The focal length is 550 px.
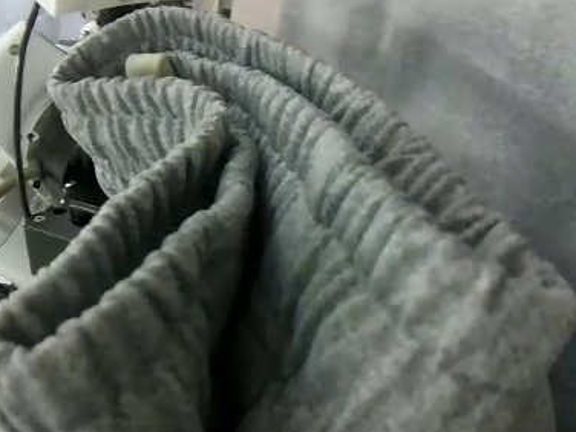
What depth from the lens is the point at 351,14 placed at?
9.49 inches

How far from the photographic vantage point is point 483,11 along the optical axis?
145 mm

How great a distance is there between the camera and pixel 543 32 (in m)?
0.12

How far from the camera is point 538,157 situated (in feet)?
0.40

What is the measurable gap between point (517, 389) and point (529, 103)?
8.2 centimetres

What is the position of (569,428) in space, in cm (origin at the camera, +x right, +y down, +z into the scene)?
(6.1, 4.5, 10.3)

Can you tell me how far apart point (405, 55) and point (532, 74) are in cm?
7.5

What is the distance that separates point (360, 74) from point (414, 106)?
2.13 inches

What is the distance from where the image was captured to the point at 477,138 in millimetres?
148

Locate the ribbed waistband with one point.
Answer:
(279, 279)

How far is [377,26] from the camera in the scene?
219 millimetres

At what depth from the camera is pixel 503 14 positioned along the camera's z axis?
0.446 feet

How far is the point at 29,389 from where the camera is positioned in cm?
7.1

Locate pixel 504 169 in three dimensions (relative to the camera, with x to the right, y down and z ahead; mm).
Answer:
(56, -12, 135)

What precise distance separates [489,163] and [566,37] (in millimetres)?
41
